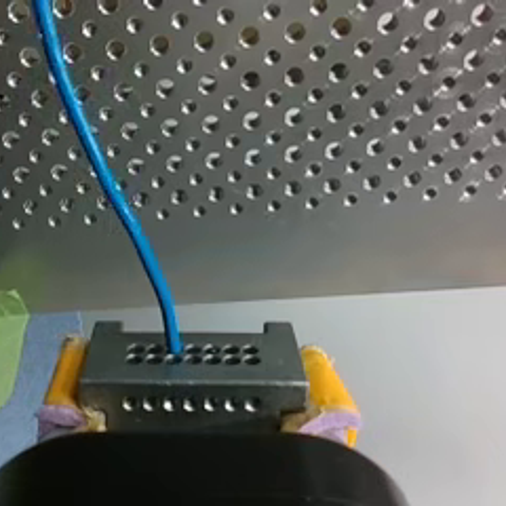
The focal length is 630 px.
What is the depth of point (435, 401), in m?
0.61
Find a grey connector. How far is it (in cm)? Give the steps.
Position in the image: (190, 374)
Edge pixels: (79, 375), (306, 378)
Span in the image = sqrt((306 - 79)**2 + (378 - 375)**2) = 227 px
Actual span ~ 4.1 cm
Depth = focal length * actual span / span in the image = 630 * 4.1 / 227 = 11.4 cm
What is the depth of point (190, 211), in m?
0.34
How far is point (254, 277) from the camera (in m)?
0.37
